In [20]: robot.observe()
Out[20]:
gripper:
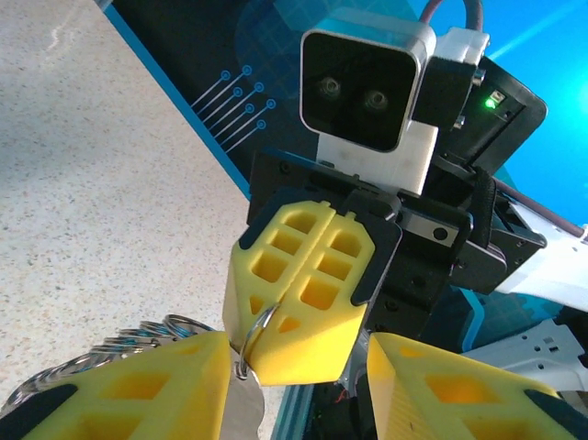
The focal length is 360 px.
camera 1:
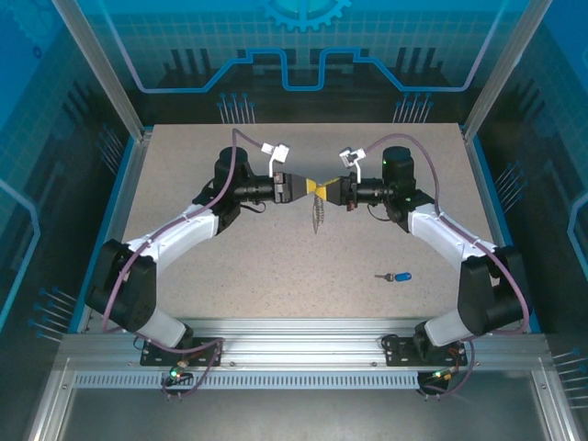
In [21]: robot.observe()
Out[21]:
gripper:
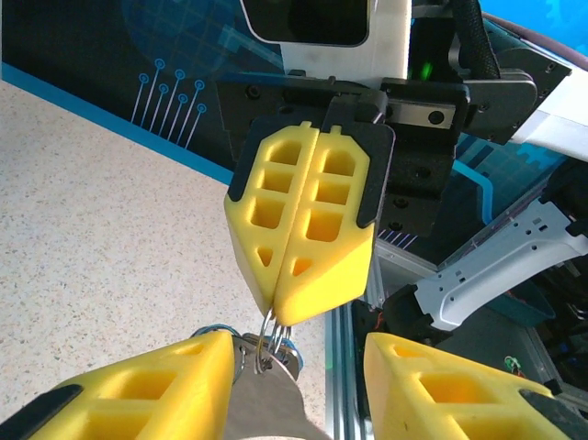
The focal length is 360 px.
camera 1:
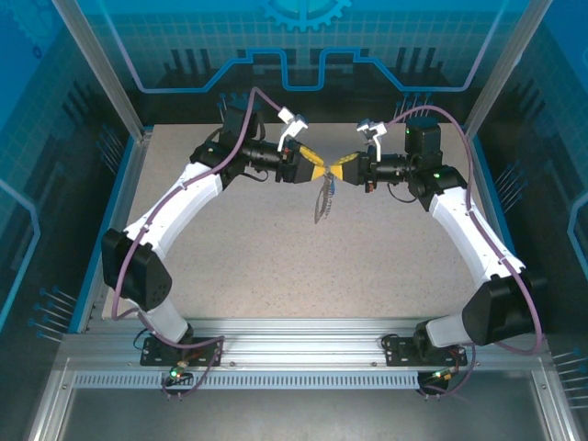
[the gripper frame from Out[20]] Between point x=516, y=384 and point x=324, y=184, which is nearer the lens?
Point x=516, y=384

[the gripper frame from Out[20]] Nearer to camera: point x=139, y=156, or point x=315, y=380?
Point x=315, y=380

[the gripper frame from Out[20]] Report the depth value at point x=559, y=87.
55 cm

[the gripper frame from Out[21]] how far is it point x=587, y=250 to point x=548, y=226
4 cm

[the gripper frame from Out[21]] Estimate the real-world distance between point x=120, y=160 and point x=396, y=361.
62 cm

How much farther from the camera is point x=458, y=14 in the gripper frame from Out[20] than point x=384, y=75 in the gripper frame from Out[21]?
40 cm

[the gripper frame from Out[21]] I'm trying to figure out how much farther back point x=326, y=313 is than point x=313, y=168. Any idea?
46 cm

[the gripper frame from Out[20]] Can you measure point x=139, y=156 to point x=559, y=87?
64 cm

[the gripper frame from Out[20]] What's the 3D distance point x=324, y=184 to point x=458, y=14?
54 cm

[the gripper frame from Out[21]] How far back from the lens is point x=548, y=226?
39 cm

